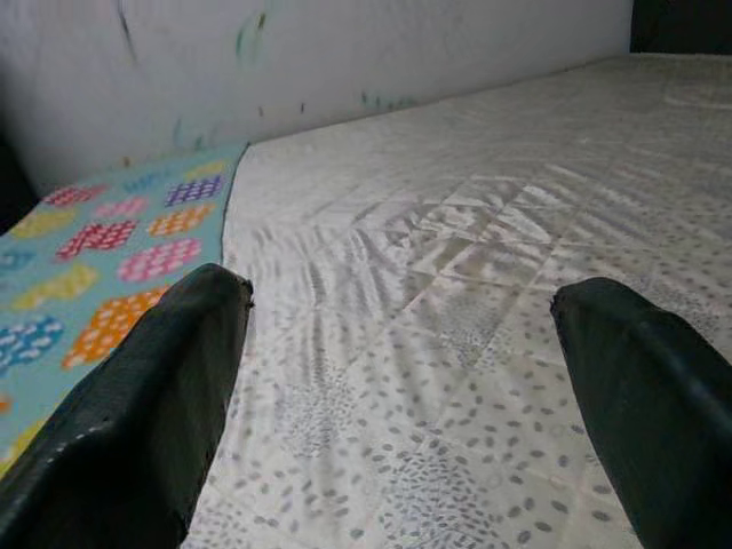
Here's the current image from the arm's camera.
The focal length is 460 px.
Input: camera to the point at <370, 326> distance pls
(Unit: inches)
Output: approximately 17.6 in
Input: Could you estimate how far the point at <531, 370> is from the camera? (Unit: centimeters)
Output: approximately 35.6 cm
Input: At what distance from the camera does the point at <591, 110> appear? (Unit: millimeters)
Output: approximately 977 mm
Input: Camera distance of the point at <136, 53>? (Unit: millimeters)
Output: approximately 1198 mm
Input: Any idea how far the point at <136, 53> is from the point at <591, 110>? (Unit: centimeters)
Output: approximately 111.1 cm
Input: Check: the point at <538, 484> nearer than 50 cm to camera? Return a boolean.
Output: true
